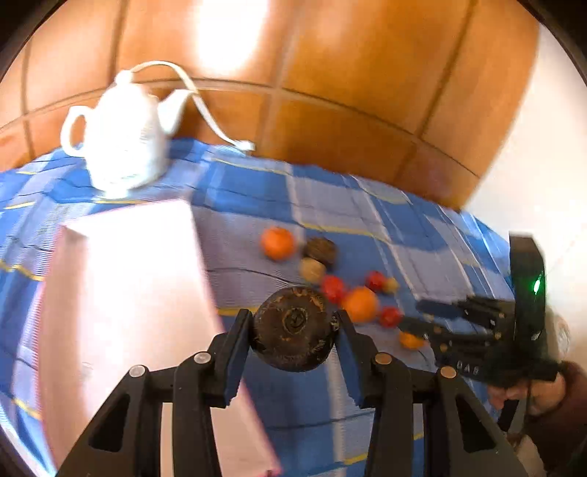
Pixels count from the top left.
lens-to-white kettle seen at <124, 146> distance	228 mm
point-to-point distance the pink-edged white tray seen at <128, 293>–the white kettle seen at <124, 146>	213 mm
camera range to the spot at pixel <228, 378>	68 mm
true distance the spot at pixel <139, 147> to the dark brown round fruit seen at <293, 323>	329 mm
